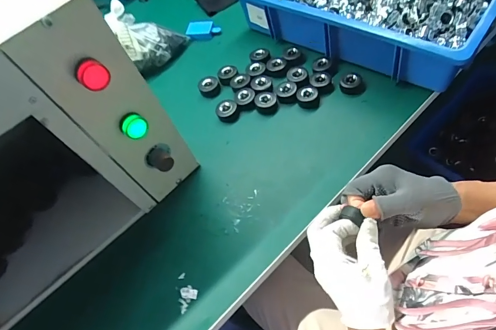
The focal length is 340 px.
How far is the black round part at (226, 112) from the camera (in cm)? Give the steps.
Endpoints: (215, 111), (240, 111)
True size ≈ 4.2 cm
Apparent size = 240 - 215 = 25 px
Depth = focal length · true size / apparent size = 340 · 4.2 / 25 = 57.1 cm
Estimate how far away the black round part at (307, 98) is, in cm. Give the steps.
Endpoints: (296, 96), (319, 96)
True size ≈ 4.0 cm
Apparent size = 319 - 296 = 23 px
Depth = focal length · true size / apparent size = 340 · 4.0 / 23 = 59.1 cm
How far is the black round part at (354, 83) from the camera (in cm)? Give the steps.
Endpoints: (339, 85), (365, 85)
True size ≈ 4.4 cm
Apparent size = 365 - 339 = 26 px
Depth = focal length · true size / apparent size = 340 · 4.4 / 26 = 57.5 cm
